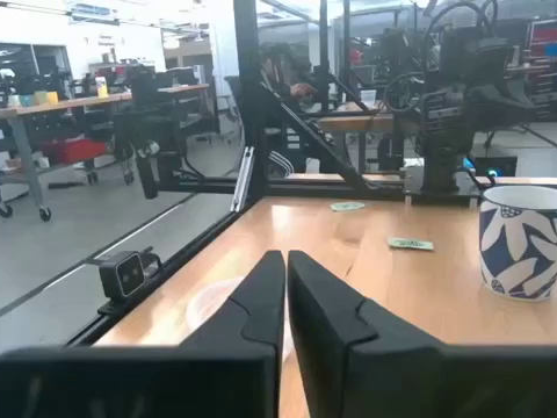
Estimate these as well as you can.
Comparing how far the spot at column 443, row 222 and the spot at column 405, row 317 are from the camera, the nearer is the spot at column 405, row 317.
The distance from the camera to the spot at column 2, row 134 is 351cm.
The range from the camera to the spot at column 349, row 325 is 7cm.
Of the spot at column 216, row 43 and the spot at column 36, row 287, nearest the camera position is the spot at column 36, row 287.
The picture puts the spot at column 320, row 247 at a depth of 56cm.
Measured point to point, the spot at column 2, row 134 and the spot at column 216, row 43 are 283cm apart.
